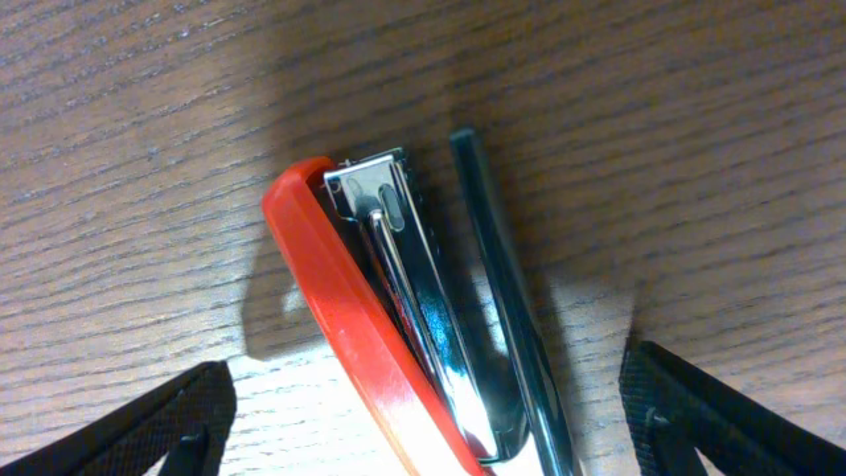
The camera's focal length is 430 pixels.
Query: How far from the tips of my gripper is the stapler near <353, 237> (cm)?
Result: ~4.0cm.
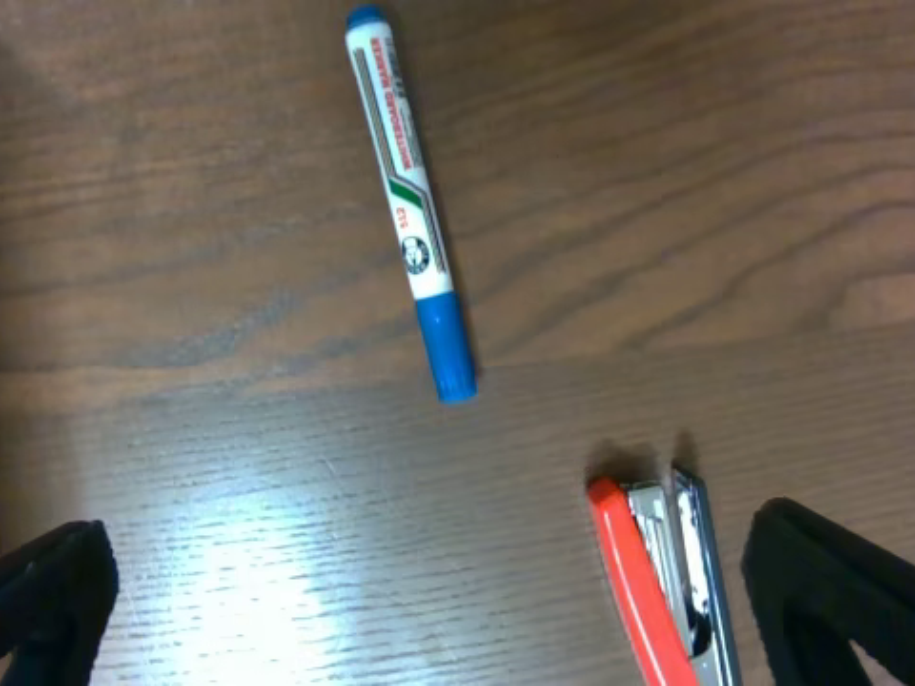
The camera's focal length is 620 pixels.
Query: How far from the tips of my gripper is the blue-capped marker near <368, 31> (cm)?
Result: ~17.7cm.
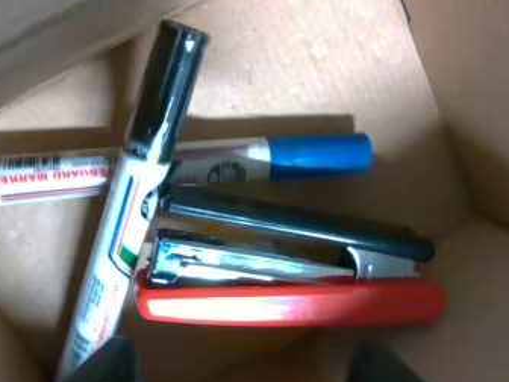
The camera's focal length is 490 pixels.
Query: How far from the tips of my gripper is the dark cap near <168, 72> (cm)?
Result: ~7.3cm.
